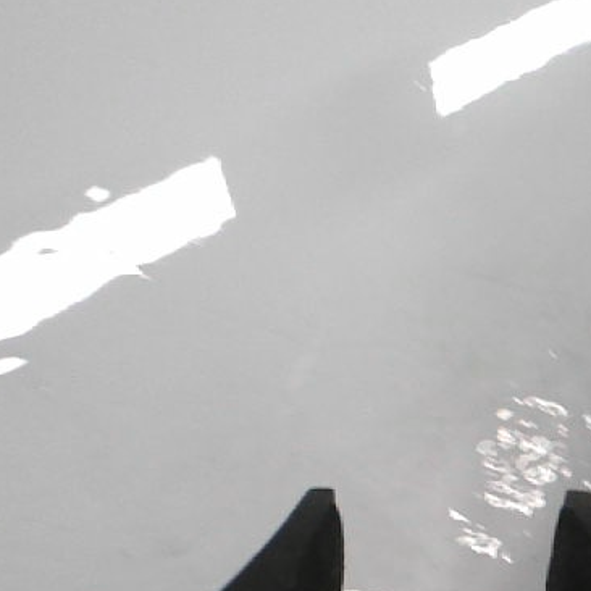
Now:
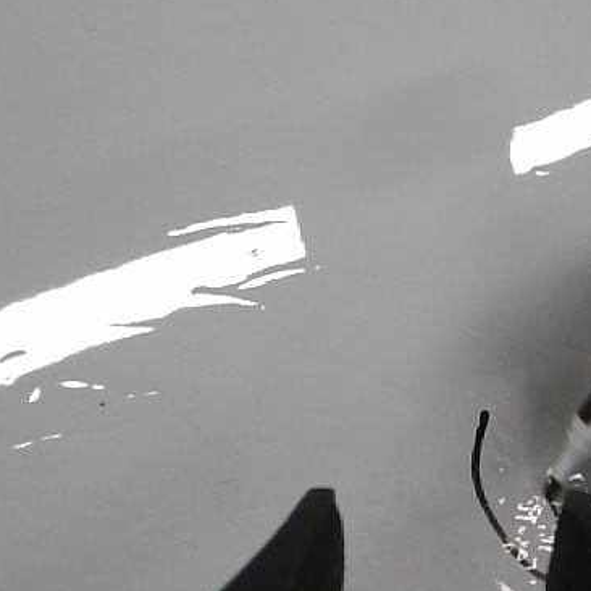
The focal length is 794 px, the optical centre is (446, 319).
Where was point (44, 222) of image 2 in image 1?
out of view
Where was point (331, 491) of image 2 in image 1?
on the gripper
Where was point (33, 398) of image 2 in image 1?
out of view
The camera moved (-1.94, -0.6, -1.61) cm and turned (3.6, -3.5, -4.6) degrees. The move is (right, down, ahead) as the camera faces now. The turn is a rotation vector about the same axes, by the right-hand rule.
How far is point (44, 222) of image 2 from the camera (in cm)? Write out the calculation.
Match in image 1: out of view, so can't triangulate
Depth by eye ≈ 24.0 cm
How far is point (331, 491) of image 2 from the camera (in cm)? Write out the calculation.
Match in image 1: it moves with the camera, so can't triangulate
Depth by eye ≈ 10.8 cm
